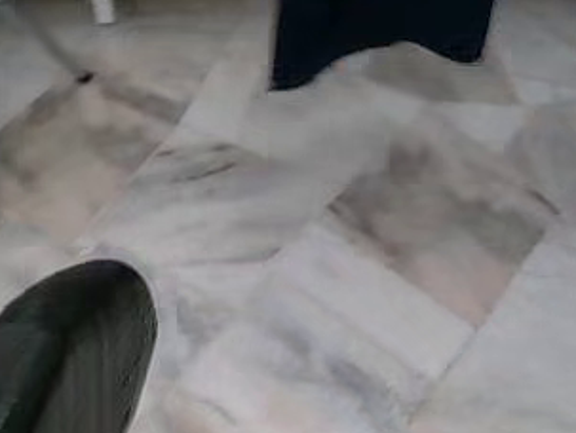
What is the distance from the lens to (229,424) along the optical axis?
3.033ft

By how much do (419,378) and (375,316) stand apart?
0.115 metres

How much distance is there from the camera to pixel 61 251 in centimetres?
115.7

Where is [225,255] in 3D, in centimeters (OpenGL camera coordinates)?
(-9.5, -5.9, -114.1)

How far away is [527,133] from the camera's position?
1.358 meters

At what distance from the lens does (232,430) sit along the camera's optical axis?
920 millimetres

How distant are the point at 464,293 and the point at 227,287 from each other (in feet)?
1.103

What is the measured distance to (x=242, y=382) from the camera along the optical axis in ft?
3.184

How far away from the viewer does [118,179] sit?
1289 mm

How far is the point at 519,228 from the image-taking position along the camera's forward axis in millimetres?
1175

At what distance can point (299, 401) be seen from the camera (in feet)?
3.109

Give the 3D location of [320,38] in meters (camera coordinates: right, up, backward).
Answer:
(0.045, 0.254, -1.121)

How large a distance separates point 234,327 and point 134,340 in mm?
952

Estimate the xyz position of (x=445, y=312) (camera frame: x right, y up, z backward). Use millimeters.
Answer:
(215, -133, -1050)

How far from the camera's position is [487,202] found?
1221mm

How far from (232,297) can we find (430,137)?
0.495 meters
